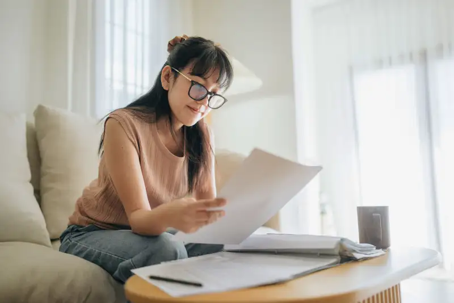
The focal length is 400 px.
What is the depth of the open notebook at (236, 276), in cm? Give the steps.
Edge pixels: (152, 284), (339, 256)
True size across the line of sight: about 31.8 cm
Size in pixels = sqrt((339 - 152)^2 + (284 - 256)^2) = 189 px
Distance from the camera = focal length * true size / size in pixels = 400 * 31.8 / 189 = 67.3 cm
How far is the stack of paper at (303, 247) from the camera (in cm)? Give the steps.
Edge pixels: (225, 245), (380, 255)
True size across the line of sight: about 31.8 cm
Size in pixels = sqrt((380 - 225)^2 + (255 - 245)^2) = 155 px
Distance from the camera = focal length * true size / size in pixels = 400 * 31.8 / 155 = 82.1 cm
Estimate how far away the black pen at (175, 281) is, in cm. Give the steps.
Edge pixels: (148, 276), (202, 285)
True size across the line of sight: about 8.1 cm
Size in pixels = sqrt((202 - 148)^2 + (285 - 276)^2) = 55 px
Distance from the camera = focal length * true size / size in pixels = 400 * 8.1 / 55 = 58.9 cm
